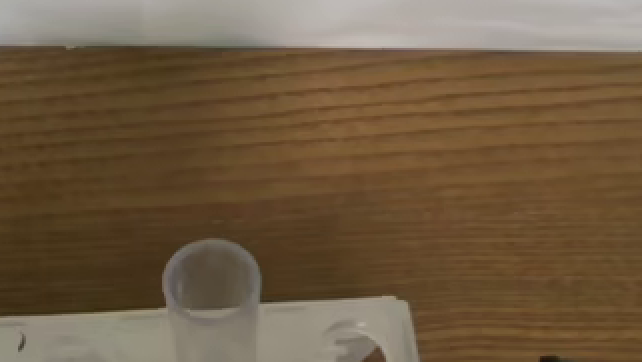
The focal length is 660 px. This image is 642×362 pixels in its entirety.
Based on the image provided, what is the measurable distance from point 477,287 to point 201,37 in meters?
0.159

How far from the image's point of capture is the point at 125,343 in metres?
0.139

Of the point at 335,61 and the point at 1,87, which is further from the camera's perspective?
the point at 335,61

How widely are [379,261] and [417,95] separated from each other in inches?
3.39

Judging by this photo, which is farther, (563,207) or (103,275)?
(563,207)

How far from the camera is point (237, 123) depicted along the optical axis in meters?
0.280

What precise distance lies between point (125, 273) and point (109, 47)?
0.356ft

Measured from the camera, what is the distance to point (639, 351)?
265mm

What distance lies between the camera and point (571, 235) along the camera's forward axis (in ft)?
0.938

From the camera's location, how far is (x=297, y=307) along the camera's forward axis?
153 millimetres

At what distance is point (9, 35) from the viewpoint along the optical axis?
27.2cm

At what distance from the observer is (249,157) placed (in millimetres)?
273

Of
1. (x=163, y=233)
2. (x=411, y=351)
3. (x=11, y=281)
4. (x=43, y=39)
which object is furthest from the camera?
(x=43, y=39)

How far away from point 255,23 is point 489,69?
0.115 metres

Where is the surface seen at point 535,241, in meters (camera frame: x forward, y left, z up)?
(0.281, -0.087, -0.025)

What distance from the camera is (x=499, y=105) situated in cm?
31.2

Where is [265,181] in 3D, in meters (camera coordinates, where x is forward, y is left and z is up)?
(0.269, 0.024, 0.000)

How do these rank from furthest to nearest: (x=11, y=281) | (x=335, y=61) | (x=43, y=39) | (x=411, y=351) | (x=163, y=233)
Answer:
(x=335, y=61) → (x=43, y=39) → (x=163, y=233) → (x=11, y=281) → (x=411, y=351)

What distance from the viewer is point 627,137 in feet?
1.046

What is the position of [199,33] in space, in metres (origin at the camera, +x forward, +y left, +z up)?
(0.290, 0.055, 0.066)

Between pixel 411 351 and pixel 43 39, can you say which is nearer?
pixel 411 351

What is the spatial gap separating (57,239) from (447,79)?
18.8 centimetres

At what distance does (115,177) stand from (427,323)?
0.135m
